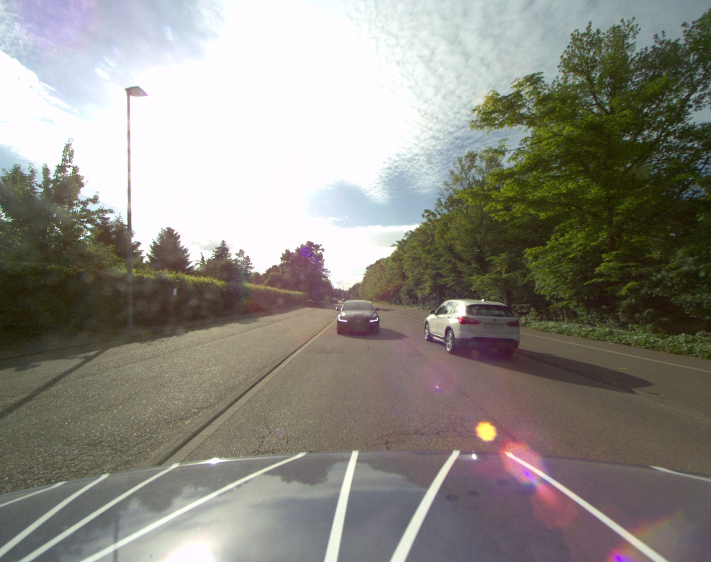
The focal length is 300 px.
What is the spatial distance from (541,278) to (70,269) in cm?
1860

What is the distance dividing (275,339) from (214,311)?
848 cm

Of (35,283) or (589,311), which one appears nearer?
(35,283)

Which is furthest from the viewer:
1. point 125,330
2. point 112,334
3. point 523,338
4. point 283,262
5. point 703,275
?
point 283,262

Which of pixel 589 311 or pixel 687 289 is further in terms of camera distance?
pixel 589 311

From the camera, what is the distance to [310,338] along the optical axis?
39.1 ft

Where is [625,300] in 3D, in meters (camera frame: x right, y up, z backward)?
(9.82, -0.73, -10.85)

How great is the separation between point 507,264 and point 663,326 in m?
10.4

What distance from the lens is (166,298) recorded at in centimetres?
1350

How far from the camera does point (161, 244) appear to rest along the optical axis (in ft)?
165

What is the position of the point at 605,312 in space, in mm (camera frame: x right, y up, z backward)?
(11494, -1494, -13686)

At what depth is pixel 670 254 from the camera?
32.1 ft

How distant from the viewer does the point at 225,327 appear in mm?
14397

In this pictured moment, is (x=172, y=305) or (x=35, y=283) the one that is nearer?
(x=35, y=283)

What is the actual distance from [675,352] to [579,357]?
7.62ft

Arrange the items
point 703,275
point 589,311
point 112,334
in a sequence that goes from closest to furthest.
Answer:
point 703,275 < point 112,334 < point 589,311

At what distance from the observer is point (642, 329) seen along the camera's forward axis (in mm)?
9890

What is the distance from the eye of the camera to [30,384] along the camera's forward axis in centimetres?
508

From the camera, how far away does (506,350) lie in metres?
6.42

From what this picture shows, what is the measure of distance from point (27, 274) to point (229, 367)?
21.5 feet

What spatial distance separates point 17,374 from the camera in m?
5.64

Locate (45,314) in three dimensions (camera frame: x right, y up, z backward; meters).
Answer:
(-8.85, -0.96, -8.49)

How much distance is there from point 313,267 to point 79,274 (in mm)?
61364
